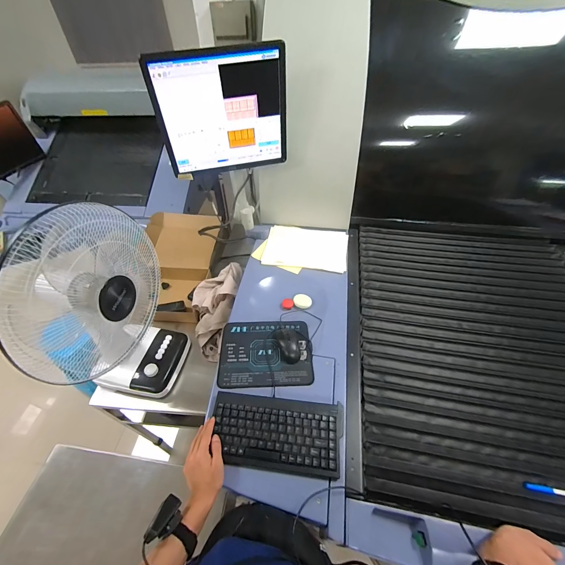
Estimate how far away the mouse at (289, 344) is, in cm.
76.5
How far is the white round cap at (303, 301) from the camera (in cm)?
91.8
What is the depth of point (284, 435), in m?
0.608
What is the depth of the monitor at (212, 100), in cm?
80.8
